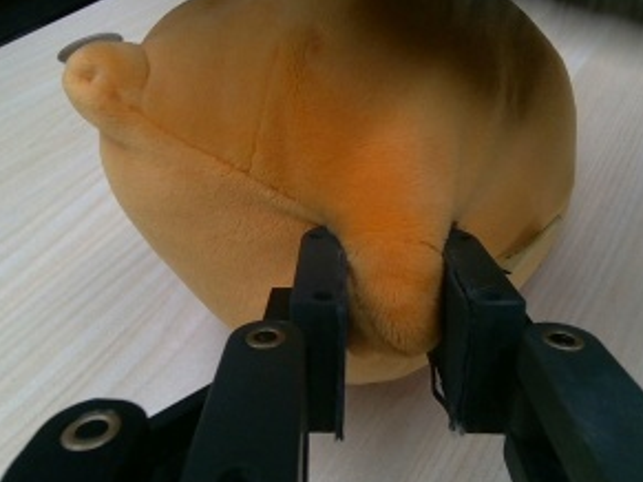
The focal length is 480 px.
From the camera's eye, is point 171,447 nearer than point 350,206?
Yes

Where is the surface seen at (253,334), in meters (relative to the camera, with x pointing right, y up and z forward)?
(-0.010, -0.014, 0.072)

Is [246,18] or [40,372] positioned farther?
[40,372]

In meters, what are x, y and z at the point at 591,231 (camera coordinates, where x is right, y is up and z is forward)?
(0.107, 0.004, 0.185)

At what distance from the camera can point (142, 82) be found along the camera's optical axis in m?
0.098

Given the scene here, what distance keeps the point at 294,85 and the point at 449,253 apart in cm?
4.4

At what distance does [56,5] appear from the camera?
1.147 metres

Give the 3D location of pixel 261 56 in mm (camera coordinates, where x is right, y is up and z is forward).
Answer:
(-12, 36, 94)

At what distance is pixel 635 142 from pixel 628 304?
96 millimetres

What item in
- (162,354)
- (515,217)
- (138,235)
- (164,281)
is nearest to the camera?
(515,217)

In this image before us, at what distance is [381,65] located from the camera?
0.112m

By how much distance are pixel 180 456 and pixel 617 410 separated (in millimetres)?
56

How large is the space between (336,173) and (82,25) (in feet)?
1.379

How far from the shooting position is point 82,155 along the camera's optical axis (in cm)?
27.4

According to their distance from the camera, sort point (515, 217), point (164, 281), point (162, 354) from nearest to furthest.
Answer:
point (515, 217) < point (162, 354) < point (164, 281)

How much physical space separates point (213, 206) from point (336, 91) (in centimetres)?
3.5

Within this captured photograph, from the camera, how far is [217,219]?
0.334 ft

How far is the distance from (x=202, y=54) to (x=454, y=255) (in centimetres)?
6.3

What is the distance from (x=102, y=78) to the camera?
96 mm

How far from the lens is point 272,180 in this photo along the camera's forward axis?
0.312 ft

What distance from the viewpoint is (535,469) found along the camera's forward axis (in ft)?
0.221

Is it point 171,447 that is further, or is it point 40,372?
point 40,372

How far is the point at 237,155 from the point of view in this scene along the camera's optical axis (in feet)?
0.313
